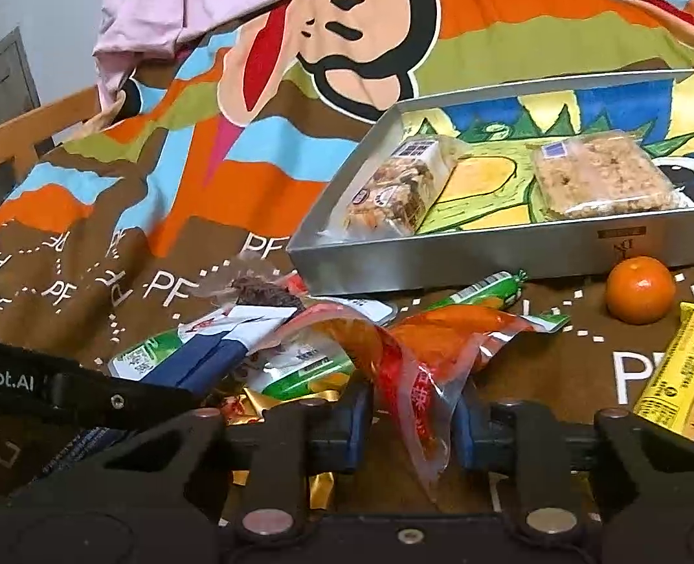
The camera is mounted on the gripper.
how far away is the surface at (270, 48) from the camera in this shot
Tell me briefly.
Its depth is about 56.4 centimetres.

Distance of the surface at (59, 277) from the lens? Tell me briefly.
Estimated at 38.5 centimetres.

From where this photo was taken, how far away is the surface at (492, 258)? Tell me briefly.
Maybe 23.3 centimetres.

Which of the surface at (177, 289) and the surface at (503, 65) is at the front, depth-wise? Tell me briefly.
Pretty sure it's the surface at (177, 289).

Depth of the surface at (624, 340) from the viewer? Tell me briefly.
Somewhere near 17.3 centimetres.

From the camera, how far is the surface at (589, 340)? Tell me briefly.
It's 17.9 centimetres away.

